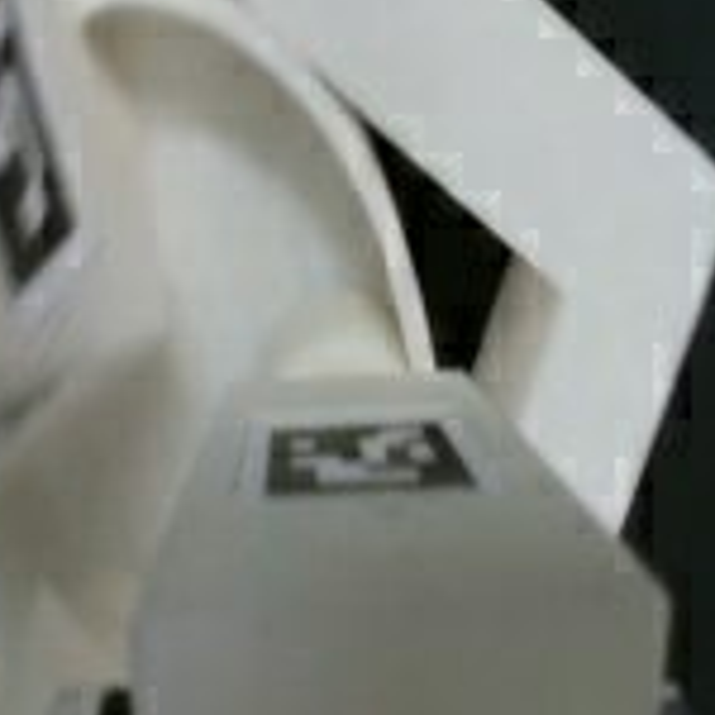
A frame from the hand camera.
What's the distance from my viewpoint to the point at (50,498)? (in centimeters) Round it.
Answer: ~15 centimeters.
Am I right that the point at (45,278) is closer to the camera than the point at (593,455), or not? (Y/N)
Answer: Y.
I'd like to know the distance between the point at (593,455) and the point at (526,64). (in centimeters) Round it.
Answer: ~4 centimeters.
